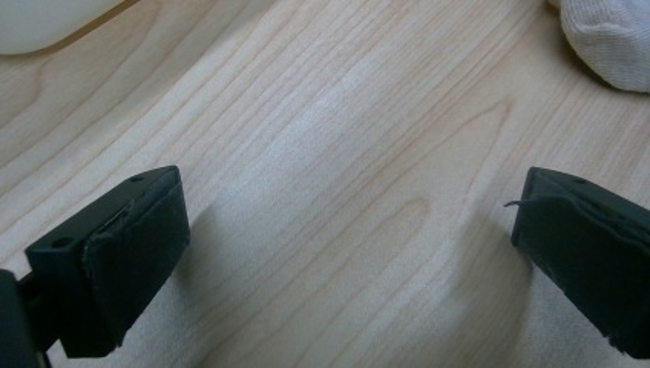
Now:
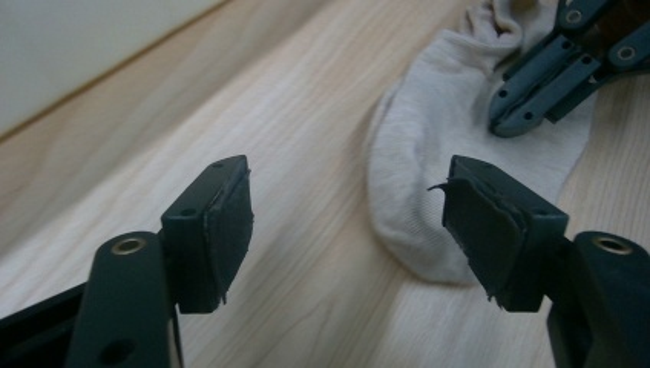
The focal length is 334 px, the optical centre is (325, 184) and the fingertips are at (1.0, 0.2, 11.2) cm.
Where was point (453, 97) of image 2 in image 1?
out of view
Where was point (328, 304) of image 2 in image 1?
[507, 104]
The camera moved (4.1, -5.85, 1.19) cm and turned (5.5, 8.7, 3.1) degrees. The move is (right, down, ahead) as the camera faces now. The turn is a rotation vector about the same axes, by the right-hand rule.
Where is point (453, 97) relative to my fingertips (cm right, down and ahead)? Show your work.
Match in image 1: out of view, so can't triangulate
Estimated depth ≈ 15.1 cm
Right of the camera = (x - centre x) * depth / focal length = (453 - 325) * 15.1 / 334 = 5.8 cm
Down from the camera = (y - centre y) * depth / focal length = (97 - 184) * 15.1 / 334 = -3.9 cm
From the fingertips = (right, down, depth) - fingertips = (5.8, -3.9, 15.1) - (1.0, 0.2, 11.2) = (4.8, -4.1, 3.9) cm
If I closed now, would that point be between the fingertips? no
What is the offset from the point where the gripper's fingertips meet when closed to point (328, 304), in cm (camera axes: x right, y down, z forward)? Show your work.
Match in image 1: (507, 104)
Lens distortion: small
With the camera's turn undone = (507, 104) rotated by (-5.5, -8.7, -3.1) degrees = (440, 134)
Disparity in y = 134 - 304 = -170 px
Pixels from centre = 134 - 184 = -50 px
Depth = (focal length * move down - pixels from centre * move ahead) / disparity = (334 * (-5.85) - (-50) * 1.19) / (-170) = (-1953.9 - (-59.5)) / (-170) = -1894.4 / (-170) = 11.1 cm
Right of the camera = (x - centre x) * depth / focal length = (328 - 325) * 11.1 / 334 = 0.1 cm
Down from the camera = (y - centre y) * depth / focal length = (304 - 184) * 11.1 / 334 = 4.0 cm
From the fingertips = (right, down, depth) - fingertips = (0.1, 4.0, 11.1) - (1.0, 0.2, 11.2) = (-0.9, 3.8, -0.1) cm
If I closed now, would that point be between the fingertips? no
